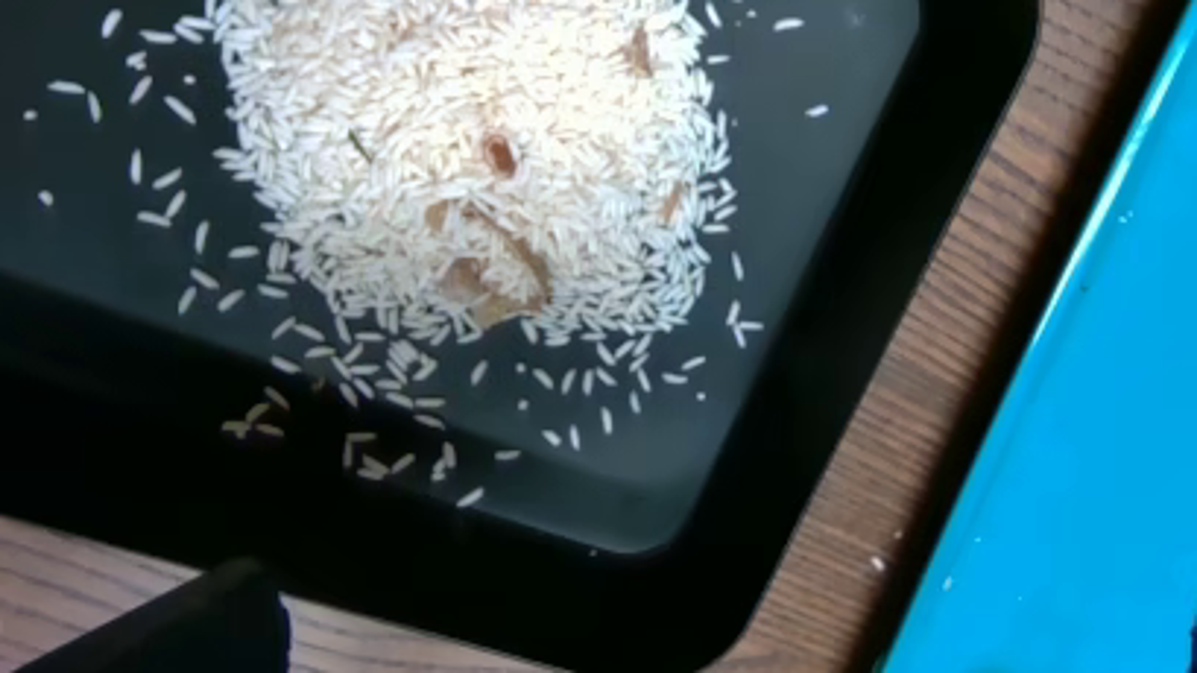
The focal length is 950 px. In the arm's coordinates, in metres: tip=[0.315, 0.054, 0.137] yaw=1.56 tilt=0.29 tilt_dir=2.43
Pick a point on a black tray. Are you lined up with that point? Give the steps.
Black tray: at (42, 393)
Where the gripper would land: (630, 282)
Error right in the image: about -0.132 m
Error up in the image: about -0.021 m
Image right, in the arm's axes = (cos(yaw), sin(yaw)) = (cos(1.56), sin(1.56)) = (0.011, 1.000)
Image up, in the arm's axes = (-sin(yaw), cos(yaw)) = (-1.000, 0.011)
Move = error right * image right + error up * image up = -0.132 * (0.011, 1.000) + (-0.021) * (-1.000, 0.011) = (0.020, -0.132) m
New position = tip + move = (0.315, 0.054) + (0.020, -0.132) = (0.335, -0.078) m
Distance to move = sqrt(0.020^2 + (-0.132)^2) = 0.134 m
Lined up (within 0.02 m)? 0.134 >= 0.02, so no
